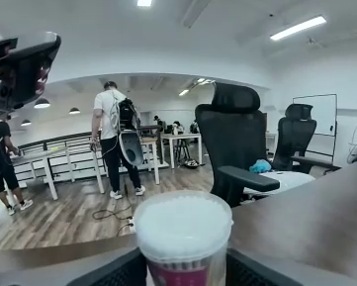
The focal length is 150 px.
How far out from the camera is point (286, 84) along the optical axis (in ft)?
12.856

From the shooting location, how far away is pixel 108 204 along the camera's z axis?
5.807 feet

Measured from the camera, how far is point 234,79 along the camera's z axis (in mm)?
4018

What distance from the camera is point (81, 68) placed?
2.876 metres

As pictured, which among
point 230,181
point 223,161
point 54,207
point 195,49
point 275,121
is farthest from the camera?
point 275,121

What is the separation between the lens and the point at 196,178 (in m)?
2.648

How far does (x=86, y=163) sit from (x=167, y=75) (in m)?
2.757

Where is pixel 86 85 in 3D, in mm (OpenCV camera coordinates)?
(-3744, -2490, 5717)

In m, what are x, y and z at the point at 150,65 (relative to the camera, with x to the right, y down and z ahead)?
(-0.627, -1.786, 3.333)

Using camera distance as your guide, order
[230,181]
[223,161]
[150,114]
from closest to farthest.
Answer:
1. [230,181]
2. [223,161]
3. [150,114]

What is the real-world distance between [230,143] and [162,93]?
5.749 m

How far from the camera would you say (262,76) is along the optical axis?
4.294 m

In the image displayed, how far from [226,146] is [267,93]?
501.7 centimetres

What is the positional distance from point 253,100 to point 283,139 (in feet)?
2.919

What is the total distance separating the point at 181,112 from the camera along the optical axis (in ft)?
20.467

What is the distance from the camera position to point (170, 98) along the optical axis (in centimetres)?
621.0

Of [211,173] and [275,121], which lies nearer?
[211,173]

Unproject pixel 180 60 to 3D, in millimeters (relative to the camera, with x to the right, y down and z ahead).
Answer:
(30, -1988, 3532)

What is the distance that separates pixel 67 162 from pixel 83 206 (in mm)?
1719

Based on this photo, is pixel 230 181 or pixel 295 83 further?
pixel 295 83

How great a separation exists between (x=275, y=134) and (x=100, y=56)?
4.977 m

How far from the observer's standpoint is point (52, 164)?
2.849 meters
